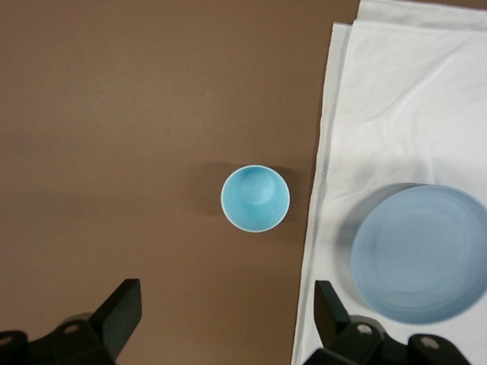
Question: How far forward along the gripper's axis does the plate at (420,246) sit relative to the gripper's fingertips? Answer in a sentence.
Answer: Depth-wise, along the approach, the plate at (420,246) lies in front of the fingers by 244 millimetres.

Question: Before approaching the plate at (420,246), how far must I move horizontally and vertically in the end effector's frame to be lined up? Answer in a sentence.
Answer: It's 255 millimetres to the right and 45 millimetres down in the gripper's frame.

